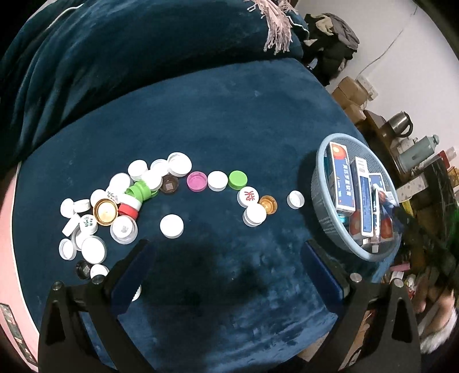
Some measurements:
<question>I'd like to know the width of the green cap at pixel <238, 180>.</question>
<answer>3.0cm</answer>
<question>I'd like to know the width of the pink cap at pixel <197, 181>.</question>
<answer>3.2cm</answer>
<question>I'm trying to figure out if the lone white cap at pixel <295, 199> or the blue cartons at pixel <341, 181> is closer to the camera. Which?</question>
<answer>the blue cartons</answer>
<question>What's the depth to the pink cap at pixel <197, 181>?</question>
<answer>26.2cm</answer>
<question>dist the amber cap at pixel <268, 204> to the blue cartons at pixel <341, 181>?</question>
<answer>12.3cm</answer>
